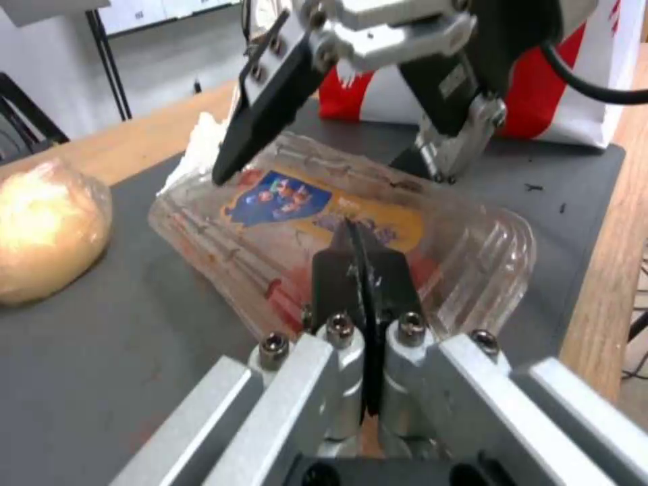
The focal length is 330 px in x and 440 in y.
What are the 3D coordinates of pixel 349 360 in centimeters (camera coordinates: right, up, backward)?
(0.7, -2.4, -9.0)

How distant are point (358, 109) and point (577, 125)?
0.205 metres

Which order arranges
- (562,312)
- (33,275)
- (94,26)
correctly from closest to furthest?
(562,312), (33,275), (94,26)

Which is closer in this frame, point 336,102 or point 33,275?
point 33,275

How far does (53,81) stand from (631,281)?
117.91 inches

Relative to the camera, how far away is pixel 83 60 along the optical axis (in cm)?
230.3

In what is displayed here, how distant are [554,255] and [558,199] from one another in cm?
5.5

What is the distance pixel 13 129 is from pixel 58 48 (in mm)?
498

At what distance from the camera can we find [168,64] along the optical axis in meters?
2.720

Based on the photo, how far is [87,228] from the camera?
23.1cm

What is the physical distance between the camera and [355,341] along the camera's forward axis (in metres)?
0.094

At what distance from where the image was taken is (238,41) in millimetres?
3092

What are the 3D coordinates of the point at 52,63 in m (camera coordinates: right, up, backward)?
(-1.837, 0.922, -2.194)

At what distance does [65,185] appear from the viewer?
0.757ft

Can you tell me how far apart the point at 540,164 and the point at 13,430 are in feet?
1.156

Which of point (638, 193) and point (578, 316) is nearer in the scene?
point (578, 316)

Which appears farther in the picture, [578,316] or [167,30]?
[167,30]

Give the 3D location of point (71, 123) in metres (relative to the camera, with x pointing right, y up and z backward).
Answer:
(-1.828, 0.658, -2.341)

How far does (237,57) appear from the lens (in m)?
3.138

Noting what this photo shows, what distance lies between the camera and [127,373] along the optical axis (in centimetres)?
16.7

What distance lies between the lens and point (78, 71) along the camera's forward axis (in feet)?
7.546

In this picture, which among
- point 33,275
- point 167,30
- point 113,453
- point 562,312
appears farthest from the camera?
point 167,30

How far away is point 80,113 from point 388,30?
296.9 cm
